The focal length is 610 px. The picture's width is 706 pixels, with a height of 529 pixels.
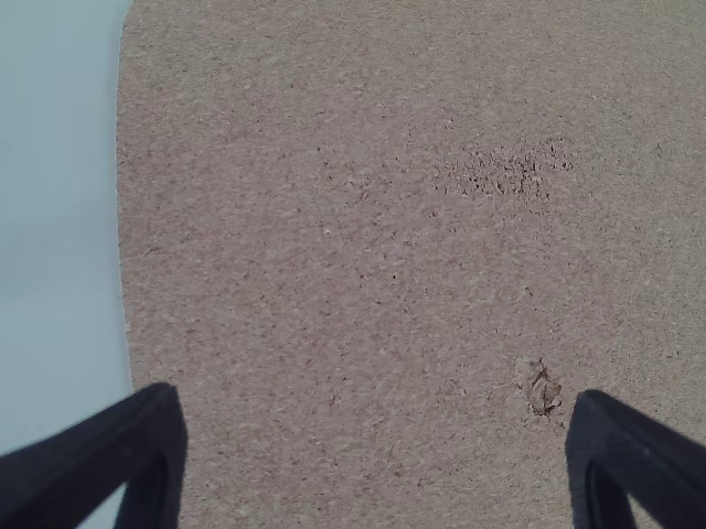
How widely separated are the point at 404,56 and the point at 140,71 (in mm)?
94

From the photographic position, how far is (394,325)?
6.94 inches

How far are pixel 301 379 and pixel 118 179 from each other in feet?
0.289

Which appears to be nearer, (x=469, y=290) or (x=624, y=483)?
(x=624, y=483)

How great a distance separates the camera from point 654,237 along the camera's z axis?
7.61 inches

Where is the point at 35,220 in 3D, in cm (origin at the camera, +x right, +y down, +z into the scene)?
(-11.7, -1.8, 17.5)

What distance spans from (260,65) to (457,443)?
0.138m

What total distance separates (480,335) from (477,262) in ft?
0.073

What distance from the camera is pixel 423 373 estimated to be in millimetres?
173

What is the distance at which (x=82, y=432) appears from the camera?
0.068m

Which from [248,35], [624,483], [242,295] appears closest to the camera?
[624,483]

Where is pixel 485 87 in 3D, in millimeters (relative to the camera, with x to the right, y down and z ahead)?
(37, -65, 200)

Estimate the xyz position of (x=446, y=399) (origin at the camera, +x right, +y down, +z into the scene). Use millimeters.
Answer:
(19, 36, 172)

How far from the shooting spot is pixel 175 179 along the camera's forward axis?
18.2cm

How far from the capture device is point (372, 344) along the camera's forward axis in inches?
6.86

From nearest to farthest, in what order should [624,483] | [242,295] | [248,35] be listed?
[624,483] < [242,295] < [248,35]

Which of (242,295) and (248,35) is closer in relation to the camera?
(242,295)

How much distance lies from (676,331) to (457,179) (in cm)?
9.2

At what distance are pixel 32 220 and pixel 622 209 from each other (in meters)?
0.203

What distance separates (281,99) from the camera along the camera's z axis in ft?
0.629

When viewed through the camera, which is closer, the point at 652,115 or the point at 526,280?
the point at 526,280

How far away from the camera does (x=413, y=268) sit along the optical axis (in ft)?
0.594

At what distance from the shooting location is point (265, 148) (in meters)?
0.187
